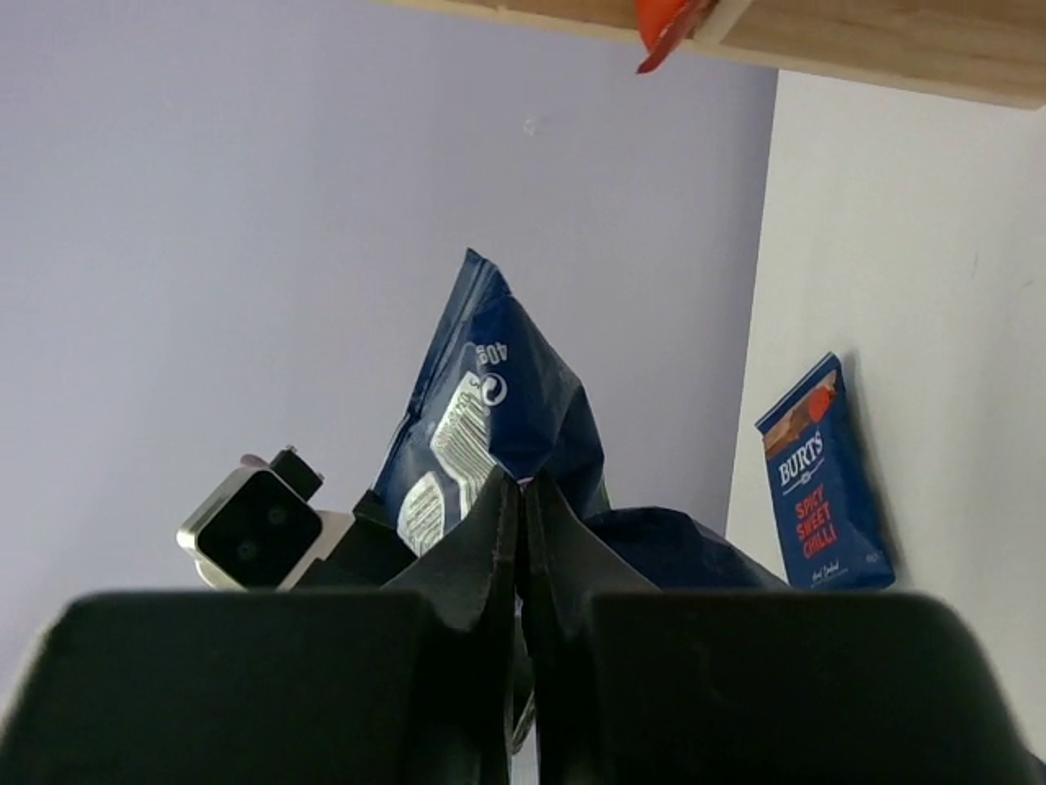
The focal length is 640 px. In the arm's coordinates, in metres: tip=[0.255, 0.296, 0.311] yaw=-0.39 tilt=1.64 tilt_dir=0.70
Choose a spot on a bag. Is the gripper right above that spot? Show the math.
Bag: at (829, 535)
Going straight down, the gripper lands at: (521, 482)
Offset right in the image ≈ -0.175 m (as if seen from straight overhead; perspective puts the point's pixel right of the landing spot)
Offset up in the image ≈ 0.287 m (as if seen from straight overhead; perspective puts the point's pixel below the landing spot)
Image right, in the arm's axes = (cos(yaw), sin(yaw)) = (cos(-0.39), sin(-0.39)) = (0.925, -0.380)
Image up, in the arm's axes = (-sin(yaw), cos(yaw)) = (0.380, 0.925)
Move = offset right · image right + offset up · image up = -0.175 · (0.925, -0.380) + 0.287 · (0.380, 0.925) = (-0.053, 0.332) m
Goal = tip + move = (0.255, 0.296) + (-0.053, 0.332) = (0.202, 0.628) m
Length of the move = √((-0.053)² + 0.332²) = 0.336 m
Lined up (within 0.02 m)? 0.336 ≥ 0.02, so no
